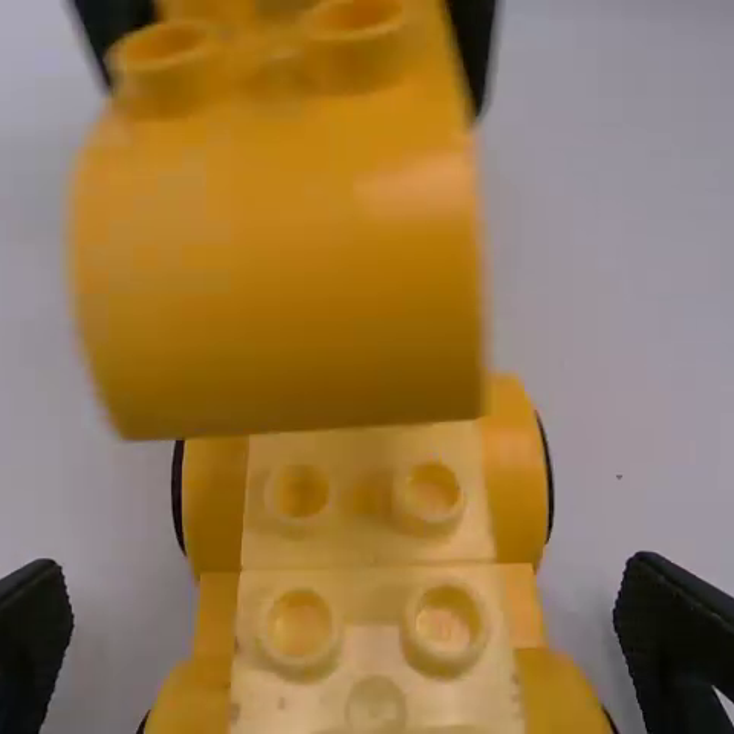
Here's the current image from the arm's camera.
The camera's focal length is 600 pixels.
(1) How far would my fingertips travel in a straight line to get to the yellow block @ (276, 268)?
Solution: That's about 6.6 cm.
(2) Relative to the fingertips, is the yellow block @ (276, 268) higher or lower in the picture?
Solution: The yellow block @ (276, 268) is higher in the picture.
